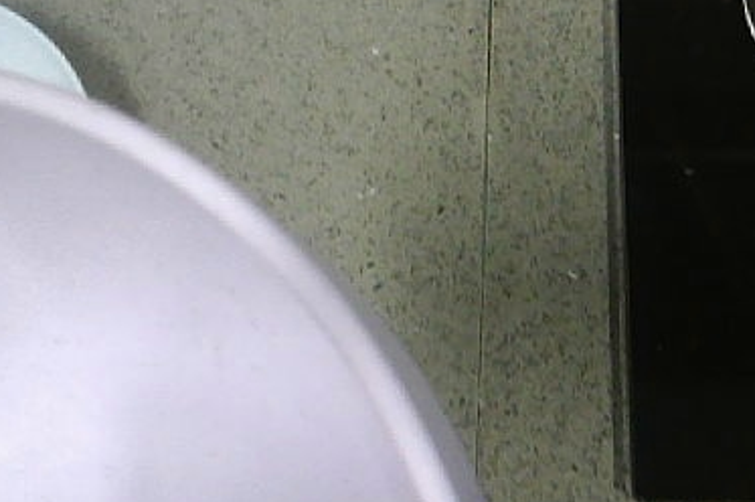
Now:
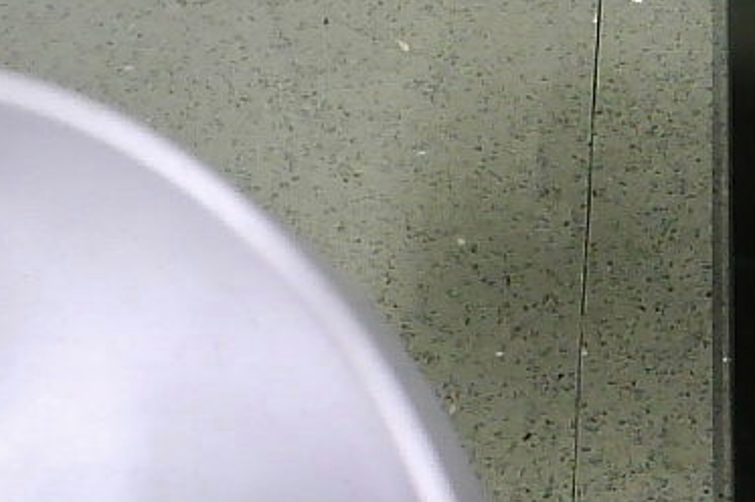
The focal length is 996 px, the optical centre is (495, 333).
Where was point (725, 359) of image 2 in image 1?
[615, 133]
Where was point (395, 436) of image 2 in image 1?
moved
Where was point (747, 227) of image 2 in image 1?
[633, 23]
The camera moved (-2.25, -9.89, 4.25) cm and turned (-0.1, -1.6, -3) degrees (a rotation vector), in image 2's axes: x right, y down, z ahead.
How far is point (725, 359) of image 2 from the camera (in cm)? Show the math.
Match in image 1: (615, 133)
Lens distortion: small
With the camera's turn undone = (615, 133) rotated by (0.1, 1.6, 3) degrees = (654, 138)
Disparity in y = 138 − 359 = -221 px
Pixels from centre = 138 − 333 = -195 px
Depth = (focal length × move down − pixels from centre × move ahead) ÷ disparity = (996 × (-9.89) − (-195) × 4.25) ÷ (-221) = (-9850.44 − (-828.75)) ÷ (-221) = -9021.69 ÷ (-221) = 40.8 cm
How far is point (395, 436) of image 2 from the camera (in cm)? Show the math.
Match in image 1: it moved, so can't triangulate
Estimated depth ≈ 9.7 cm
